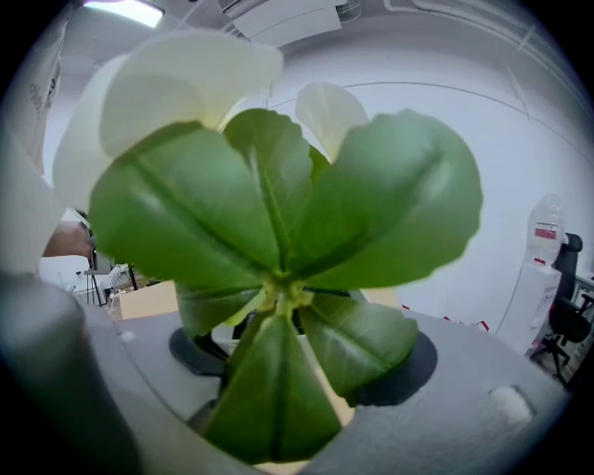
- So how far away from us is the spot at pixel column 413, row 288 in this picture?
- 73.3 centimetres.
